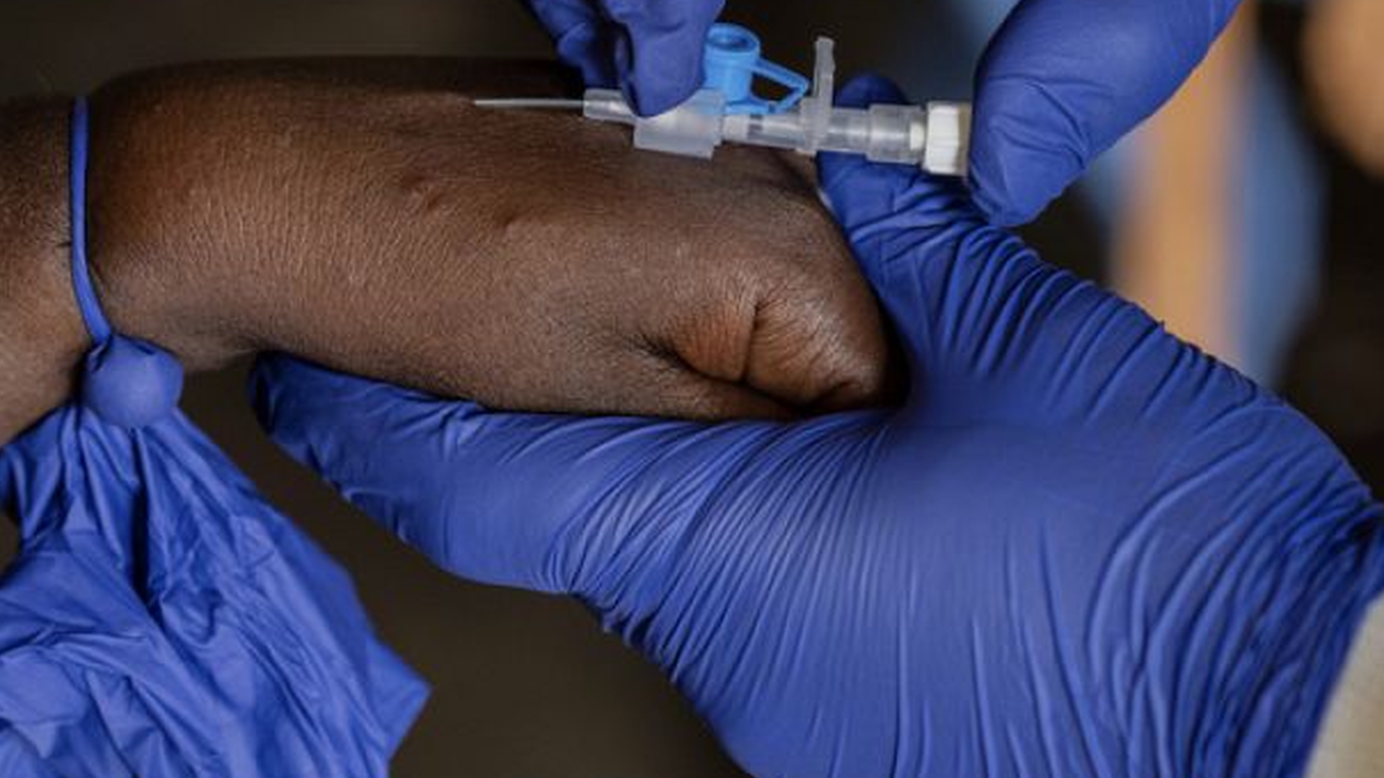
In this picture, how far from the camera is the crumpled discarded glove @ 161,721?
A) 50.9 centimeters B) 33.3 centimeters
A) 50.9 centimeters
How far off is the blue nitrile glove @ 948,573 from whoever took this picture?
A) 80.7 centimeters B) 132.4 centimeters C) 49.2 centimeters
C) 49.2 centimeters
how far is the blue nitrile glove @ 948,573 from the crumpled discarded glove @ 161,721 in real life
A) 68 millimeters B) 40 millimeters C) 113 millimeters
C) 113 millimeters
